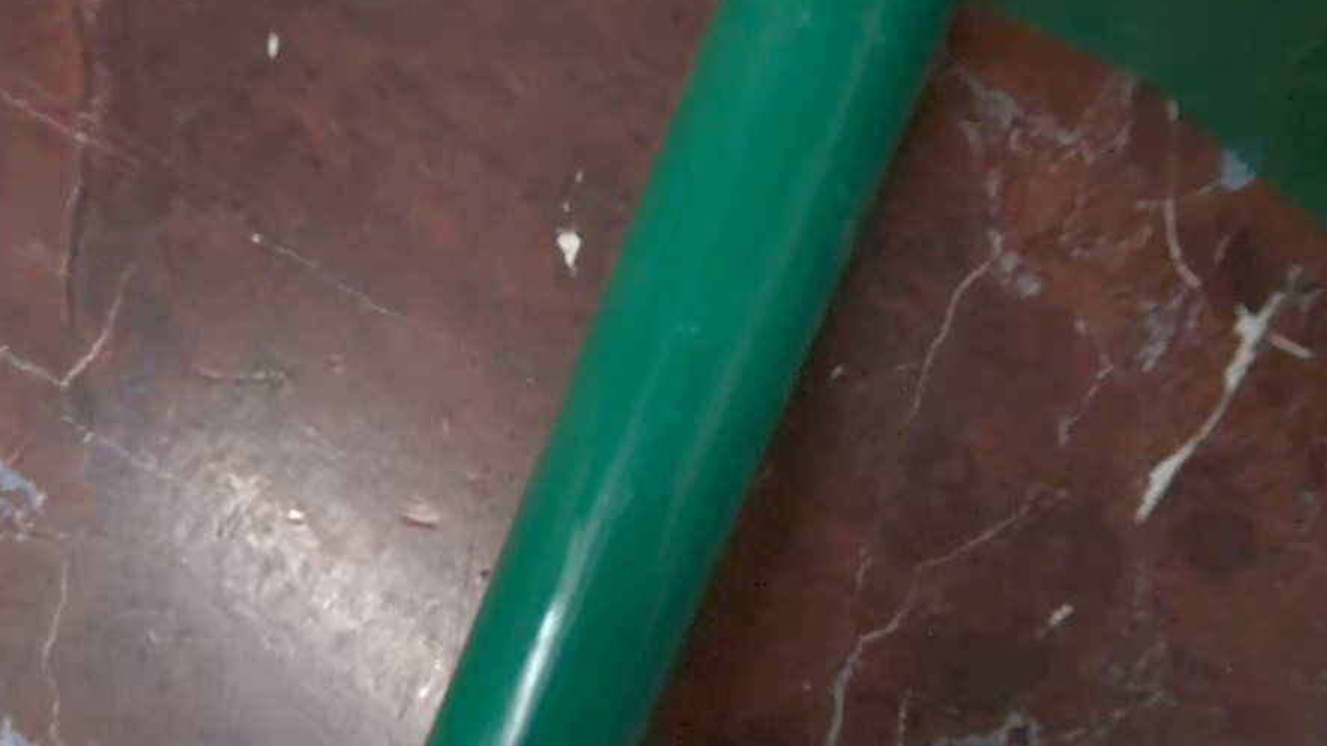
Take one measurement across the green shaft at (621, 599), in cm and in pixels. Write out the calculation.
Physical span ≈ 2.1 cm
Endpoints: (501, 553), (687, 625)
Apparent span = √((687 − 501)² + (625 − 553)²) = 199 px
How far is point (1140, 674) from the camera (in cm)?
12.1
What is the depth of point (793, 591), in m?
0.126
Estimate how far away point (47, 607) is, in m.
0.140
